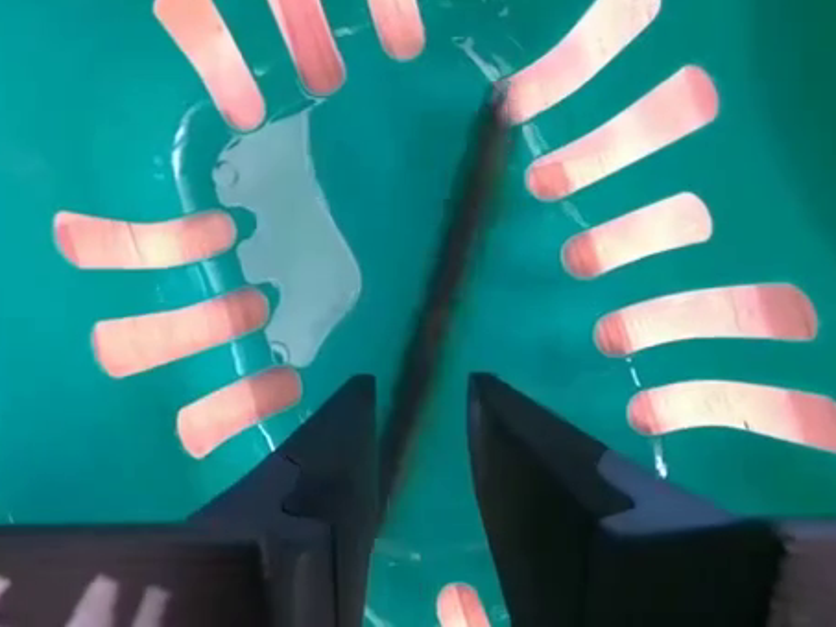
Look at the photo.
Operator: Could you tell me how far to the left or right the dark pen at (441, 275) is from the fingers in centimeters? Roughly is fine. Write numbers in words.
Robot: One centimetre right.
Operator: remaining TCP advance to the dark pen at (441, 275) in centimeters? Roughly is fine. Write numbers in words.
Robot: Eight centimetres.
